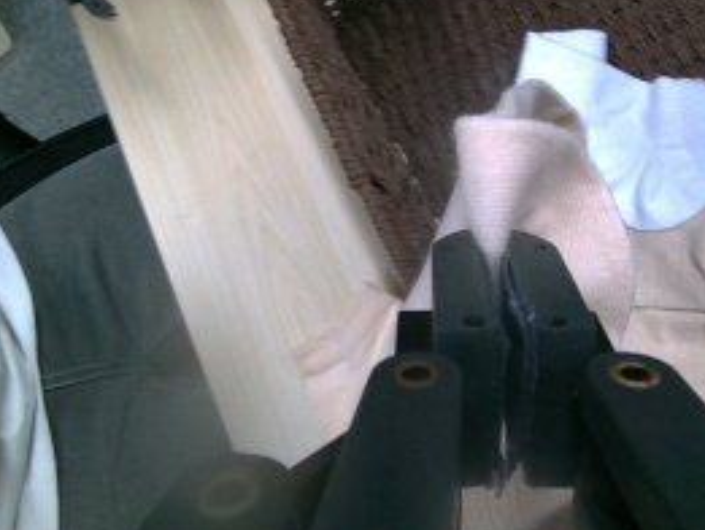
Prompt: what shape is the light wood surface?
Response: It's a long, flat strip with straight edges.

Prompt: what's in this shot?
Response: A black gripper is pinching a beige, sock-like piece of fabric, with more pale fabric, a brown woven basket and a light wood surface around it.

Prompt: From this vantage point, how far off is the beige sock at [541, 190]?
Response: Roughly 12.8 cm

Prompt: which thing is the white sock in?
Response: the brown woven basket

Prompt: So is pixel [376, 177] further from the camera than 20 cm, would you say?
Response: Yes

